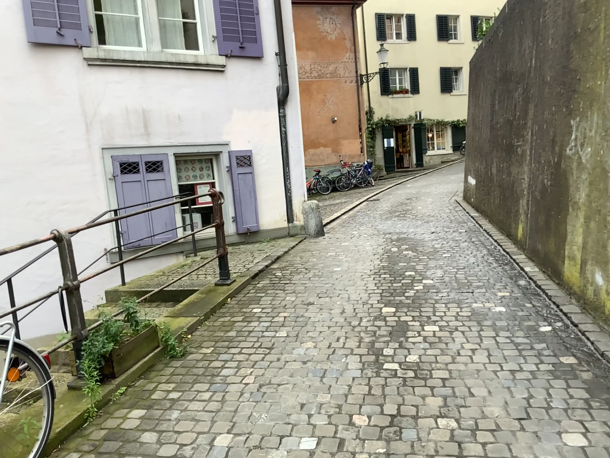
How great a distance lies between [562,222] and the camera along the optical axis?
14.0ft

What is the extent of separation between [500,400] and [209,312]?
2.46 m

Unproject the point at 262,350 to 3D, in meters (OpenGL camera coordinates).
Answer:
(-0.26, -0.83, -3.43)

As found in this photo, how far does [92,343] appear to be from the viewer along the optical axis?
2949 millimetres

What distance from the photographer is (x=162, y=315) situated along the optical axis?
3881mm

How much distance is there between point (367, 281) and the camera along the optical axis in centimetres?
483

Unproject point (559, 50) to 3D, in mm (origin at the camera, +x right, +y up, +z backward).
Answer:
(2353, 1618, -4543)

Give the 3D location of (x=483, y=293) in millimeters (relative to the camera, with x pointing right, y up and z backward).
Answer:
(1543, -538, -4215)

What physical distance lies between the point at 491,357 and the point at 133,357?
2.24 metres

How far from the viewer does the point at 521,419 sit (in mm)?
2395

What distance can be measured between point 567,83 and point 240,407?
3.80 meters

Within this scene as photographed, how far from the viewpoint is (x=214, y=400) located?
2.81m

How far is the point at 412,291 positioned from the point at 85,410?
2.78m

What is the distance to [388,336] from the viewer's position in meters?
3.49

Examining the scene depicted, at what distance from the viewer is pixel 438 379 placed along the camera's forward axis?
112 inches

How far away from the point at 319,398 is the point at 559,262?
2.69 m

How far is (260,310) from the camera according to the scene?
167 inches

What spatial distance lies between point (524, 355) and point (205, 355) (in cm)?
204
